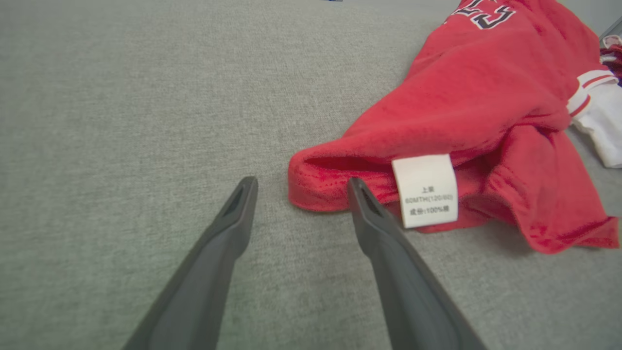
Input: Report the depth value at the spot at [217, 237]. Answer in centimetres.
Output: about 7.1 centimeters
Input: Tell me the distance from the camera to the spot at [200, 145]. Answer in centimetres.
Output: about 12.6 centimeters
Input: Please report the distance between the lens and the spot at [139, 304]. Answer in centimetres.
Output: about 8.7 centimeters
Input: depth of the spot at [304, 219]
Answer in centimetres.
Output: about 11.3 centimeters
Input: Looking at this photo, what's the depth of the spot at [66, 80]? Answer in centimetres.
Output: about 14.1 centimeters
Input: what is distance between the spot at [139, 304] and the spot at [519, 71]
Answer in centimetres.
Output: about 22.7 centimeters
